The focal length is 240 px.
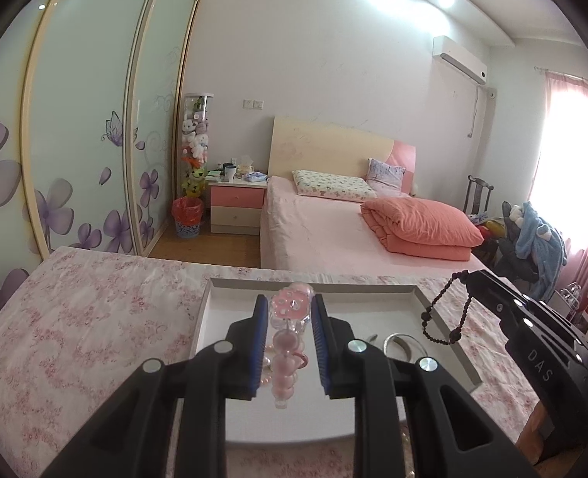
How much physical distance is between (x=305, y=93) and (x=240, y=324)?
218.4 centimetres

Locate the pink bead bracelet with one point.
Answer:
(285, 359)

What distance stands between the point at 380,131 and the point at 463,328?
2197 mm

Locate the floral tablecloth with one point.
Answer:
(90, 340)

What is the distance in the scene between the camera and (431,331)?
291mm

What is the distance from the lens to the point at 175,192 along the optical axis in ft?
6.610

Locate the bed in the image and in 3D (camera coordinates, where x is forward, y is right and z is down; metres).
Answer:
[330, 231], at (1.286, 0.197, -0.040)

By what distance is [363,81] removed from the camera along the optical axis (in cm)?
181.0

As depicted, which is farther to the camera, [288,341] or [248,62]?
[248,62]

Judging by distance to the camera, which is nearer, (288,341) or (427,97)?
(288,341)

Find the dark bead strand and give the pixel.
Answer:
(444, 320)

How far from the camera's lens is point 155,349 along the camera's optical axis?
213 millimetres

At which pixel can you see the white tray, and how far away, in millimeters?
(394, 317), 322 millimeters

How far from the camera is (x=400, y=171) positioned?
2104mm

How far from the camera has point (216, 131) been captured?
6.147 feet

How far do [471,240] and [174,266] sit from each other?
148.9 centimetres

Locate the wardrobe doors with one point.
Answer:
[86, 127]

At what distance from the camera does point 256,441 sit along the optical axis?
0.128m

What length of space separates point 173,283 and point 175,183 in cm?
199.8

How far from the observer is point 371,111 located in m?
1.960

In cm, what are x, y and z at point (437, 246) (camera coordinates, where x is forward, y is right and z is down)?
(115.0, 80.2, 3.9)

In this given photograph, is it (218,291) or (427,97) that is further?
(427,97)

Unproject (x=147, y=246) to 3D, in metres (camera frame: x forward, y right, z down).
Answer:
(1.503, -1.076, 0.049)
